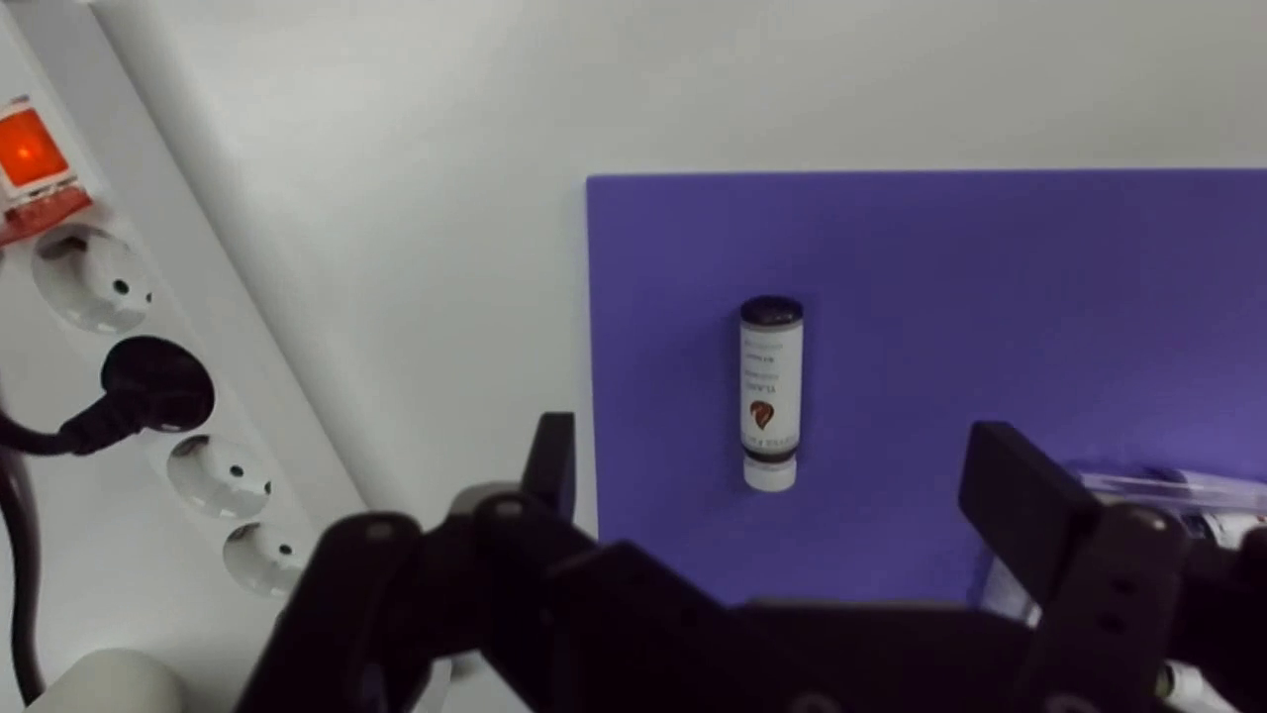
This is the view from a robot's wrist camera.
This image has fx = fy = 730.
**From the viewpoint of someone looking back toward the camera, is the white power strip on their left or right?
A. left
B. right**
B. right

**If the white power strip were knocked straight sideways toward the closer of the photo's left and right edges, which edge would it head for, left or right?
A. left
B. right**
A. left

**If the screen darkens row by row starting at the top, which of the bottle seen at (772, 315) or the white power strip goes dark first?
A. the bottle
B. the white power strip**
A. the bottle

